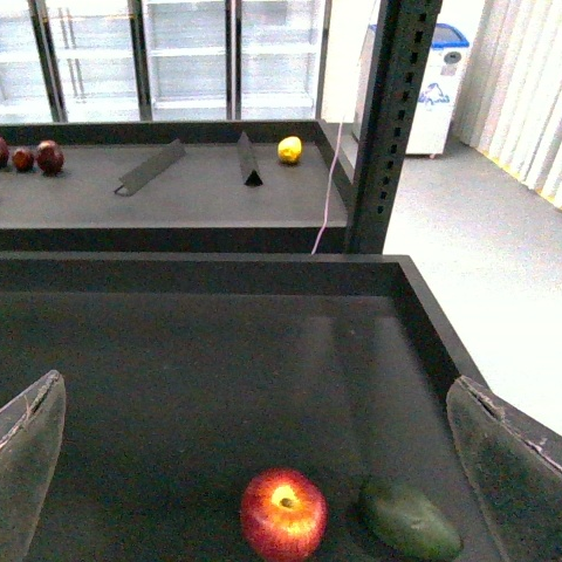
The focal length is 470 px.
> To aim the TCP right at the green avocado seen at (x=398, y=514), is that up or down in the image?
down
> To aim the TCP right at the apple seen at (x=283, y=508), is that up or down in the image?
down
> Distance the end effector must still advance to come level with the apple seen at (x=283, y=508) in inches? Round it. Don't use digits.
eight inches
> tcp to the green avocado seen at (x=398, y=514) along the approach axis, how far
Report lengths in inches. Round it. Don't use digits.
eight inches
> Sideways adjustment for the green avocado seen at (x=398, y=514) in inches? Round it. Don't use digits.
right: six inches
